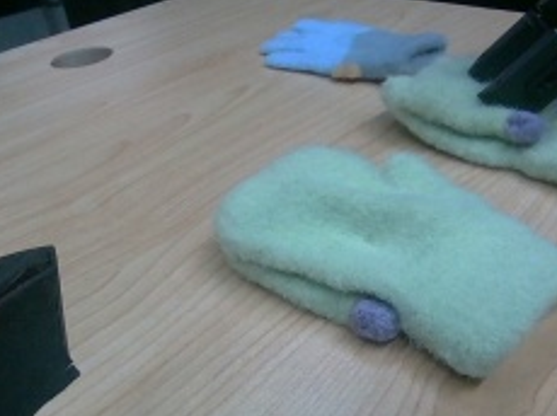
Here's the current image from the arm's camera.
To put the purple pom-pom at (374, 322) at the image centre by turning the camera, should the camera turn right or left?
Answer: right
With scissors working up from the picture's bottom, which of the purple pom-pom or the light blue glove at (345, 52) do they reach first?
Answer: the purple pom-pom
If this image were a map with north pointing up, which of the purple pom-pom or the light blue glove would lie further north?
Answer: the light blue glove
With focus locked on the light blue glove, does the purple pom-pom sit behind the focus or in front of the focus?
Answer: in front of the focus
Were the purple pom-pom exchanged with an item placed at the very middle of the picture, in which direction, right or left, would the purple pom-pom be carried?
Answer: left
